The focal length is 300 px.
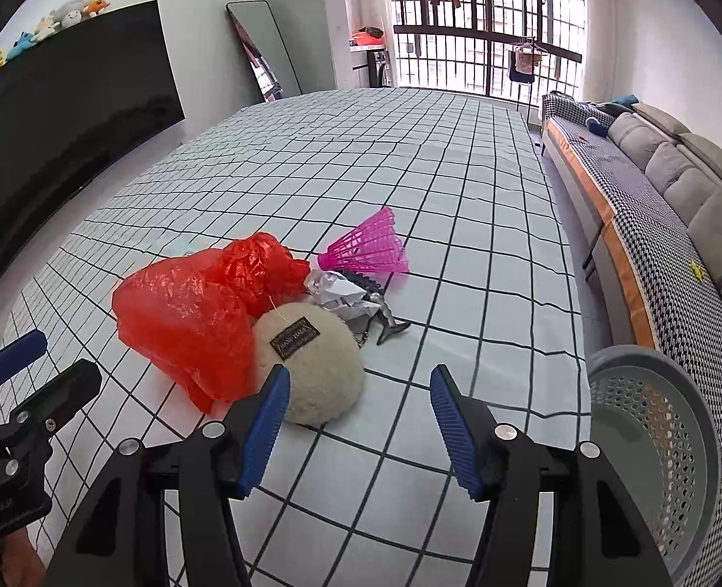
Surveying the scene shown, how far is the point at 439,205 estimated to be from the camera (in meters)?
0.306

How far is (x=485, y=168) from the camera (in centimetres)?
36.5

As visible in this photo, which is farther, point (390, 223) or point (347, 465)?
point (390, 223)

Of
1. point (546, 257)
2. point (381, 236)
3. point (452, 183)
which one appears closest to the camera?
point (381, 236)

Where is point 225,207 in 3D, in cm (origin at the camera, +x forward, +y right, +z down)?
(35.0, -17.4, -11.2)

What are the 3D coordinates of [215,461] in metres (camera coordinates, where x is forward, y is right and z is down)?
(0.062, -0.037, 0.043)

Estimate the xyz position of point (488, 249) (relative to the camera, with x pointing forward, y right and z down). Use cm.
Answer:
(25.1, 11.4, -4.0)

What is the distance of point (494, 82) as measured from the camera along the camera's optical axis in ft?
8.837

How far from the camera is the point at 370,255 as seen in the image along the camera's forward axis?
0.704 ft

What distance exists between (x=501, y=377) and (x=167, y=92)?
5.927 feet

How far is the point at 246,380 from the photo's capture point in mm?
143

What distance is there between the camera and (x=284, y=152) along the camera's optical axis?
46.3 cm

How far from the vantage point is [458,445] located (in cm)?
7.8

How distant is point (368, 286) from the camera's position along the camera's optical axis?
0.701ft

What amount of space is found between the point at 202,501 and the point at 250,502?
4.46 inches

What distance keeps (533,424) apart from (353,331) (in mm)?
134

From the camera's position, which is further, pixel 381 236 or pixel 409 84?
pixel 409 84

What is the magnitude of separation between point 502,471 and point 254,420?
0.070 meters

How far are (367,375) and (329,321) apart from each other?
46 mm

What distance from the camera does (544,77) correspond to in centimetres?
236.2

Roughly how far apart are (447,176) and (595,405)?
1.079ft

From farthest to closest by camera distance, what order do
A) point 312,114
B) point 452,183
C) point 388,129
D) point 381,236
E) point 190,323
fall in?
point 312,114
point 388,129
point 452,183
point 381,236
point 190,323
